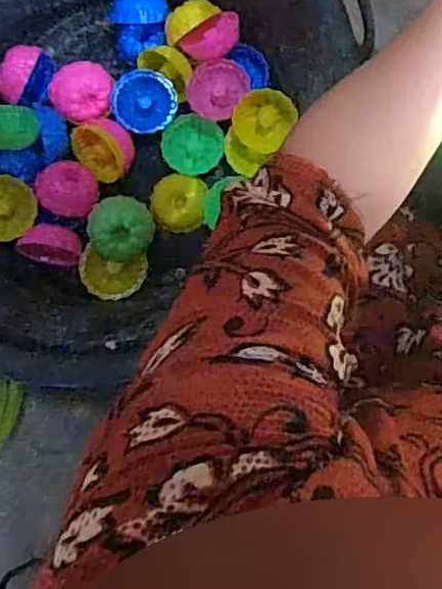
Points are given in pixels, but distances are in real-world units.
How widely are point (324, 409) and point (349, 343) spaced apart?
0.948ft

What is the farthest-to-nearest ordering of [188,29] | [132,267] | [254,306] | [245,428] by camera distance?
[132,267] → [188,29] → [254,306] → [245,428]

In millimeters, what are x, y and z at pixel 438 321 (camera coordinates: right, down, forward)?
(217, 24, 590)

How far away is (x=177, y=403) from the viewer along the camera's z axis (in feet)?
0.789

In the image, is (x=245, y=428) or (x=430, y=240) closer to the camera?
(x=245, y=428)

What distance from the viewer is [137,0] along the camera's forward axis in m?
0.567

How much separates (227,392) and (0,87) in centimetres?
48.0

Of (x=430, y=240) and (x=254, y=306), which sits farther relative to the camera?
(x=430, y=240)

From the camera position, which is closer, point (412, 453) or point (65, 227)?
point (412, 453)

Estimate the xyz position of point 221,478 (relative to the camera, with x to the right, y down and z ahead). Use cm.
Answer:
(0.1, 5.9, 21.5)

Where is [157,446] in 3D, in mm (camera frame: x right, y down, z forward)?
(-21, 52, 229)

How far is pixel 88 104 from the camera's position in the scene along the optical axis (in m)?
0.578

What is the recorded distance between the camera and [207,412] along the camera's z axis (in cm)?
23.6

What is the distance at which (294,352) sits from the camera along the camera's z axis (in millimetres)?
262

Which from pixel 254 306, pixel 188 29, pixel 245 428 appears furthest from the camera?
pixel 188 29

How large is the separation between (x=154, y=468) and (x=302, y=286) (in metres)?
0.108

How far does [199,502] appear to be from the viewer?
20.9cm

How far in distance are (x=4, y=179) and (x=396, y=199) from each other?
15.33 inches

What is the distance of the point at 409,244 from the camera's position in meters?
0.585

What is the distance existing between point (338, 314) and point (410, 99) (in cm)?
13.0

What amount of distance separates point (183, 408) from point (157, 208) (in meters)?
0.379

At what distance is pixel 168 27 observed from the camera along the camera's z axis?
55.8cm

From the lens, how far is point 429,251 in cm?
59.4
